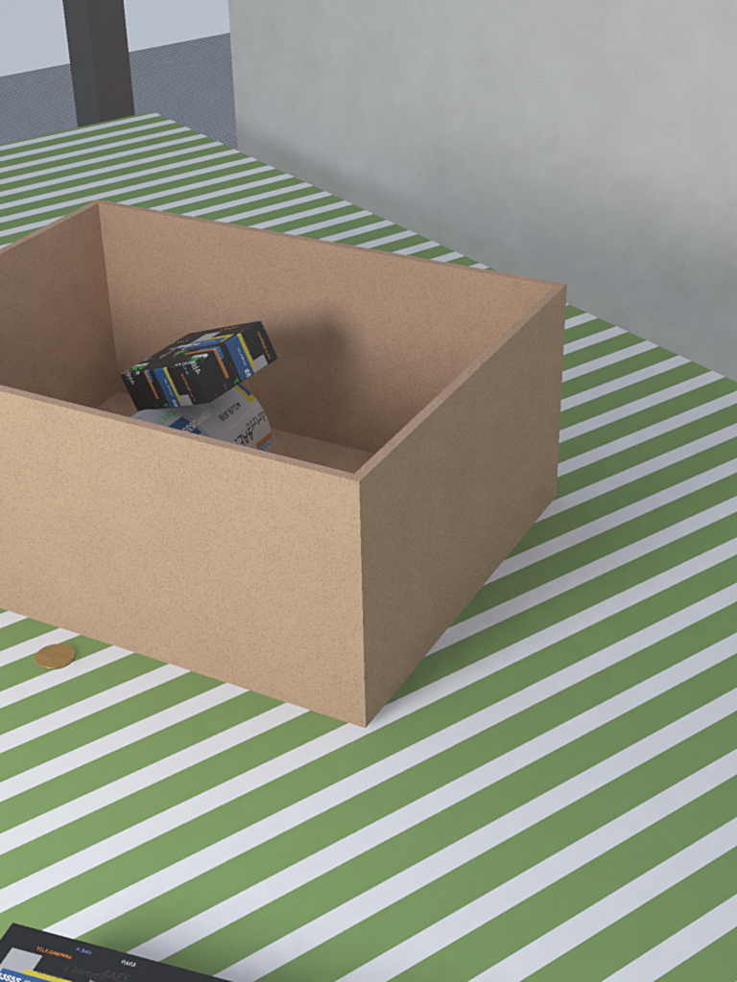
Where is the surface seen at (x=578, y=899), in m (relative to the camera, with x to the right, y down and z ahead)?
(0.108, 0.210, 0.783)

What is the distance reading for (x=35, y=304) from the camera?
116.2 centimetres

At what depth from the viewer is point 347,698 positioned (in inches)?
35.42

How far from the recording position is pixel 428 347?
1115 mm

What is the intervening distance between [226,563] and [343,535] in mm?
90

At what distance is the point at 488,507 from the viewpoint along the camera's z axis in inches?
39.64

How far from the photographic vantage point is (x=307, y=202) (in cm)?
168.5

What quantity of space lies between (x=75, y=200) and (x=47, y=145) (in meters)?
0.214

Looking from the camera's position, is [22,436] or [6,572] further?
[6,572]

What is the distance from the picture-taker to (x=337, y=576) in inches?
33.77

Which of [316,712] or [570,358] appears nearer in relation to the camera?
[316,712]

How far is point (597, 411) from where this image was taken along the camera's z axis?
1.245 metres

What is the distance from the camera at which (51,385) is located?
1201 millimetres

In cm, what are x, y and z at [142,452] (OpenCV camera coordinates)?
(-13.2, -2.3, 88.6)

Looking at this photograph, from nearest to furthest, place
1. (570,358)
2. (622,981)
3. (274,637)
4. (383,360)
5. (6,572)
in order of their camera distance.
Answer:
1. (622,981)
2. (274,637)
3. (6,572)
4. (383,360)
5. (570,358)

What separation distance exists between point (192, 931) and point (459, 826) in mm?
157

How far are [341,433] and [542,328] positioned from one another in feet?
0.755

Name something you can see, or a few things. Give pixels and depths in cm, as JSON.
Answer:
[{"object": "coin", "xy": [55, 656], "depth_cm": 96.8}]
